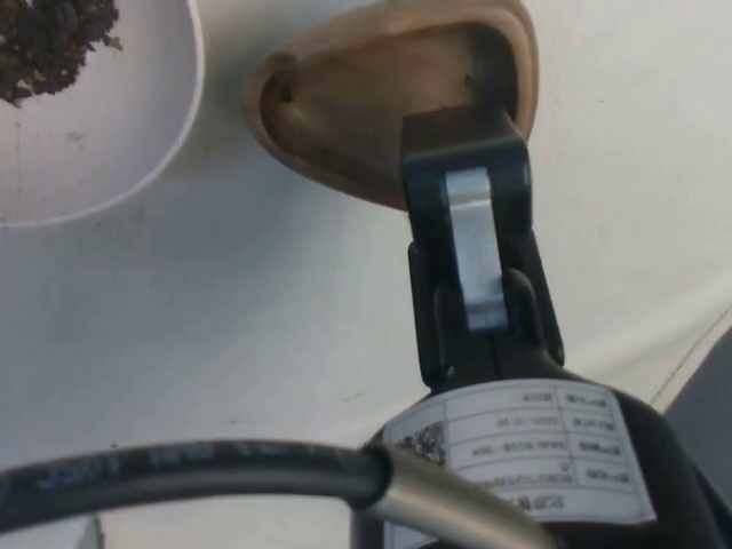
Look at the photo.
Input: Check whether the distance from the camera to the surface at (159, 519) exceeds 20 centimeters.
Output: Yes.
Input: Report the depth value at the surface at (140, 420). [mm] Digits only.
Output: 398
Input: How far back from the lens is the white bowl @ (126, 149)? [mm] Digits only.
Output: 248
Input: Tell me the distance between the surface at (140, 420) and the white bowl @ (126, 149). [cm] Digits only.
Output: 19.9
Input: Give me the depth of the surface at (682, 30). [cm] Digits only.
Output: 32.5
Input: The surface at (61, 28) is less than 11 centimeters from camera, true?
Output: No.
